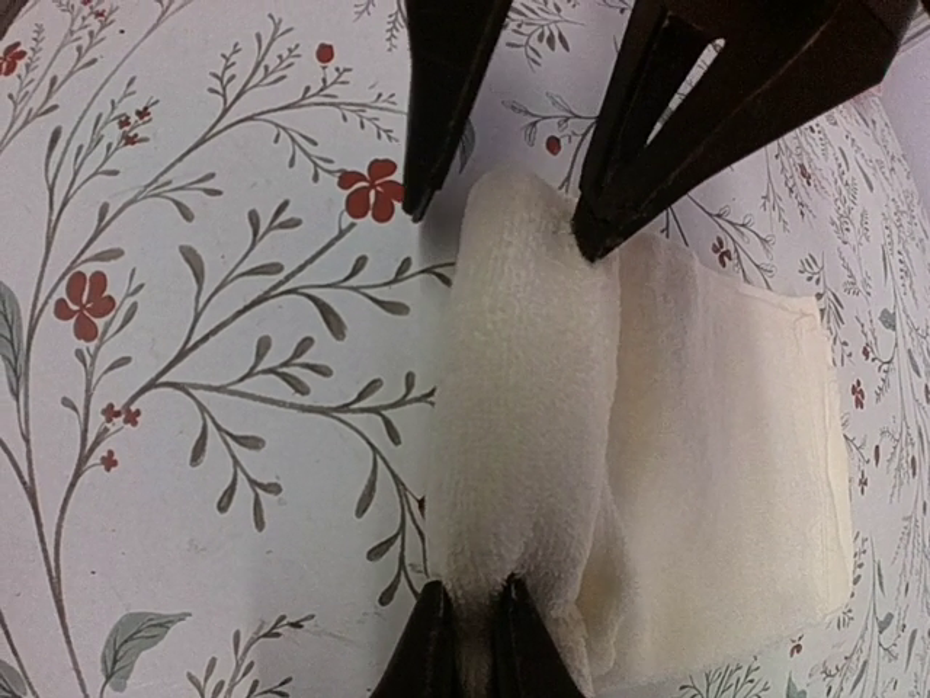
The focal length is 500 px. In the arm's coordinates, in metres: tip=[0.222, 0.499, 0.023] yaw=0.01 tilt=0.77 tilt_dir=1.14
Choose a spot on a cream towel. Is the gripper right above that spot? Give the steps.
Cream towel: at (641, 458)
Going straight down, the gripper lands at: (473, 598)
Error right in the picture ≈ 0.055 m
Error up in the picture ≈ 0.027 m
Picture right, in the arm's axes = (cos(yaw), sin(yaw)) = (cos(0.01), sin(0.01)) = (1.000, 0.010)
Picture up, in the arm's axes = (-sin(yaw), cos(yaw)) = (-0.010, 1.000)
Move = error right × picture right + error up × picture up = 0.055 × (1.000, 0.010) + 0.027 × (-0.010, 1.000) = (0.055, 0.028) m
New position = tip + move = (0.222, 0.499) + (0.055, 0.028) = (0.277, 0.527) m
Length of the move = √(0.055² + 0.028²) = 0.062 m
Lined up (within 0.02 m)? 0.062 ≥ 0.02, so no
